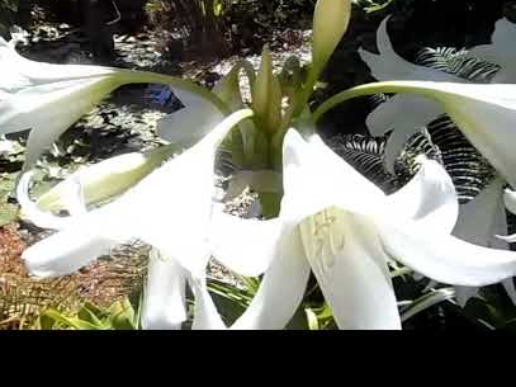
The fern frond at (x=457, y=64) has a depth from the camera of 175cm.
